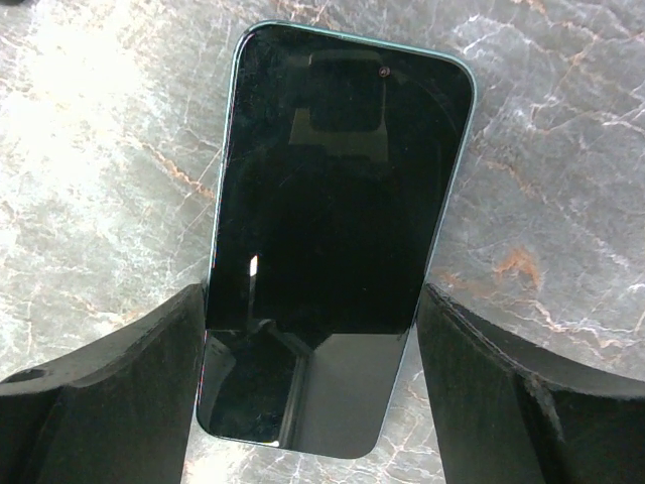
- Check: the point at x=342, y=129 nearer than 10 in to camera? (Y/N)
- Y
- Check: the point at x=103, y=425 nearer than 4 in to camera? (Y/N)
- Y
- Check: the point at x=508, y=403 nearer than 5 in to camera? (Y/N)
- Y
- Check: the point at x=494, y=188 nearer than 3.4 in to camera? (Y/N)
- N
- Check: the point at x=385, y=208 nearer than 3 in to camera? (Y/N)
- N
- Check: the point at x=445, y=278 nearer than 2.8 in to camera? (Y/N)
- N
